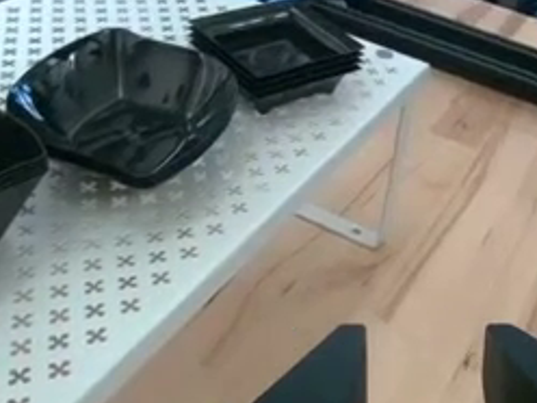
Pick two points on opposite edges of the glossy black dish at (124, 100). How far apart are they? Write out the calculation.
Real size: about 8.2 cm
Opposite edges: (31, 69), (216, 138)
Size in pixels = sqrt((216 - 31)^2 + (138 - 69)^2) = 197 px
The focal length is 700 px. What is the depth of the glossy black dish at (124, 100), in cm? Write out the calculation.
Depth = focal length * real size / size in pixels = 700 * 8.2 / 197 = 29.1 cm
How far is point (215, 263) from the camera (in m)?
0.26
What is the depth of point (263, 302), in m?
0.43
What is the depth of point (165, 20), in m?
0.39
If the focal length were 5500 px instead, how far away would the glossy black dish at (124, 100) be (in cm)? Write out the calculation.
Depth = focal length * real size / size in pixels = 5500 * 8.2 / 197 = 228.9 cm
